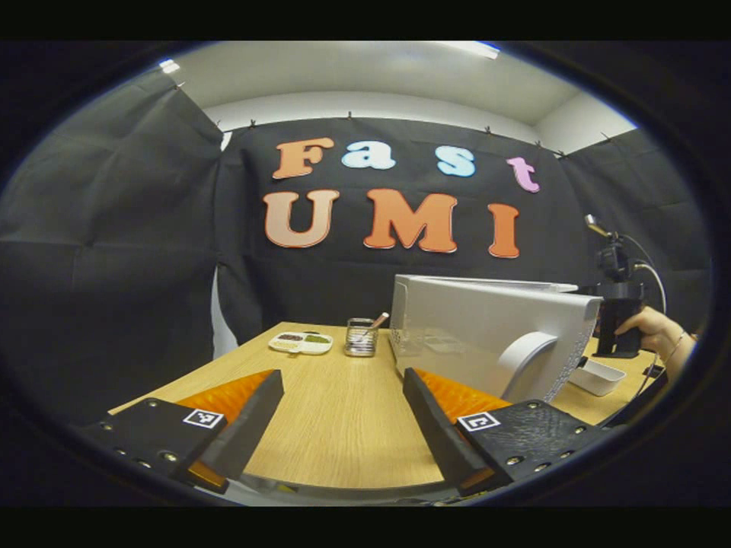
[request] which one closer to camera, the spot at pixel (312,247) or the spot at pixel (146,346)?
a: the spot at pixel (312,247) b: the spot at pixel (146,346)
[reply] b
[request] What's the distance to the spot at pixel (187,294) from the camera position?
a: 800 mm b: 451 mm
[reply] a
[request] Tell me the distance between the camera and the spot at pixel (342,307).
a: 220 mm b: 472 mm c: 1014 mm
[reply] c
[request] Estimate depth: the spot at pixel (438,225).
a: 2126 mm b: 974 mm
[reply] b
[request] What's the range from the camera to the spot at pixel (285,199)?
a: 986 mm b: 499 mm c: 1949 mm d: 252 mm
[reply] a
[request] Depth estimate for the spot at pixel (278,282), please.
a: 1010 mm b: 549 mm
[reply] a
